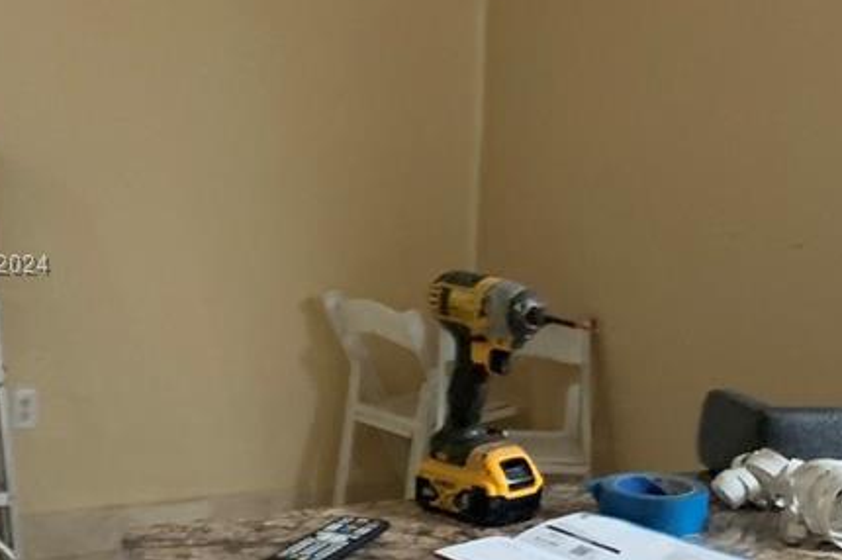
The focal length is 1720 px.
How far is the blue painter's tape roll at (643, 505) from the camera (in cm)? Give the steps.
Opposite edges: (590, 489), (711, 513)
True size: about 10.7 cm
Apparent size = sqrt((711 - 590)^2 + (513 - 489)^2) = 123 px
Distance = focal length * true size / apparent size = 1720 * 10.7 / 123 = 149.6 cm
